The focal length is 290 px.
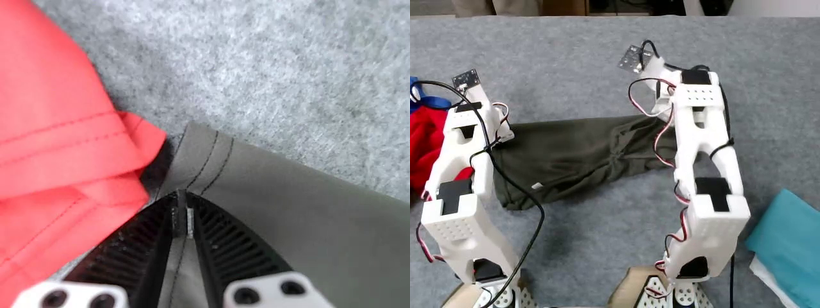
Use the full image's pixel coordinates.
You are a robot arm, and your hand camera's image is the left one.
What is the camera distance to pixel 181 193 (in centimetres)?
11.9

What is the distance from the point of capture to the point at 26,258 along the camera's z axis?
11.4 cm

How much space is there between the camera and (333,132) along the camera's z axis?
0.118 m

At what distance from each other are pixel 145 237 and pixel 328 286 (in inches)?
3.41

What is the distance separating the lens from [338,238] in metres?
0.123

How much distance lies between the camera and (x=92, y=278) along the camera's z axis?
0.080 metres

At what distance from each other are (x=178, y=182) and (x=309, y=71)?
0.219 ft

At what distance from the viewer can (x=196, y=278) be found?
12.6cm

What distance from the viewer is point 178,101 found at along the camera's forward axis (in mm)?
113

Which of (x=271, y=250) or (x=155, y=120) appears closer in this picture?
(x=271, y=250)

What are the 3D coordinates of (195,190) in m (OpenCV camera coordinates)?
(-0.001, 0.016, 0.119)

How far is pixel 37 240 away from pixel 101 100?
0.216 ft

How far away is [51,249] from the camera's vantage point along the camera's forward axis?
114mm

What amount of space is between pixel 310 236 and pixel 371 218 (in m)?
0.026

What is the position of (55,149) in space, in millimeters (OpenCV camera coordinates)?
(-41, 0, 84)

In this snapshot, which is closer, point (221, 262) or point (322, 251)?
point (221, 262)
